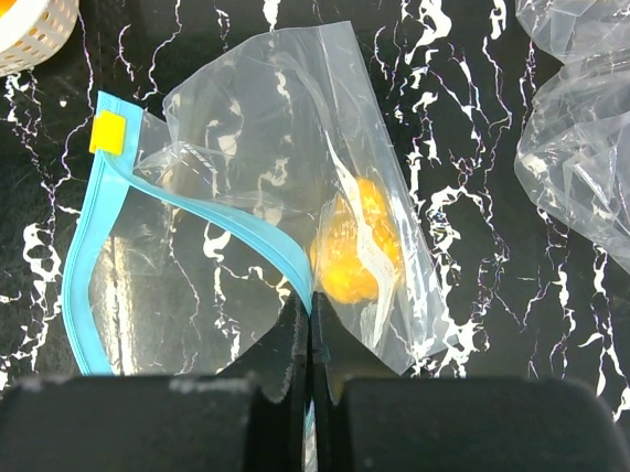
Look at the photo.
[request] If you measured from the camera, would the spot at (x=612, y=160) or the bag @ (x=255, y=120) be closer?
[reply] Should be the spot at (x=612, y=160).
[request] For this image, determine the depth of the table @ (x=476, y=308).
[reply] Depth: 13.9 inches.
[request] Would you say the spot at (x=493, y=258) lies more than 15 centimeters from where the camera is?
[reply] yes
